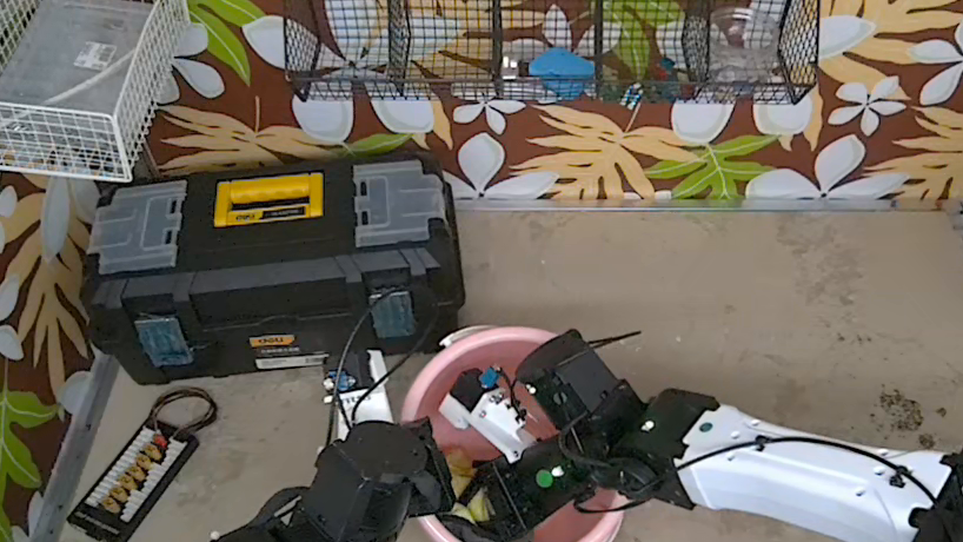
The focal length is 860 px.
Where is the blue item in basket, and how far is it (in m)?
(562, 71), 0.962 m
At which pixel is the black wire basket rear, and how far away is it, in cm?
(500, 2), 98.9 cm
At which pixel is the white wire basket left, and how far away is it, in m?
(58, 59), 0.870 m
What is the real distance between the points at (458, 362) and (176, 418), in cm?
41.9
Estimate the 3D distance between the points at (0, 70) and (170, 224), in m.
0.219
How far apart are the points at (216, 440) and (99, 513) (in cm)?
14.0
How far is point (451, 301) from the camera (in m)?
0.996
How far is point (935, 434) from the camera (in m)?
1.002
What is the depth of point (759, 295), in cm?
114.0
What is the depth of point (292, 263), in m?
0.945
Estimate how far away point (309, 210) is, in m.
0.982
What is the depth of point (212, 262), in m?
0.944
